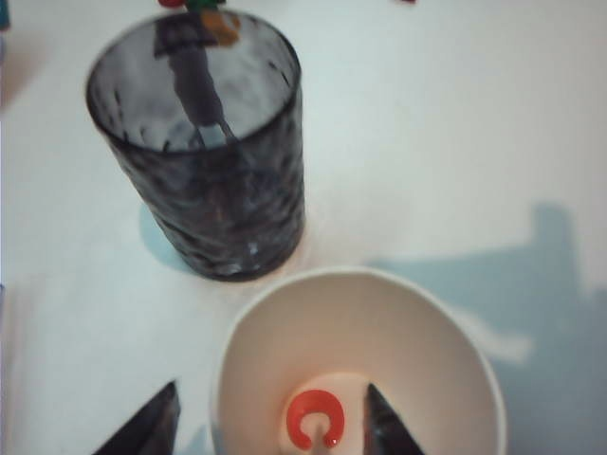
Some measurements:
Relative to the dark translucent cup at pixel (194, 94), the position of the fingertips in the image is lower.
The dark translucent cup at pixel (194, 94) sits 158 millimetres from the gripper's fingertips.
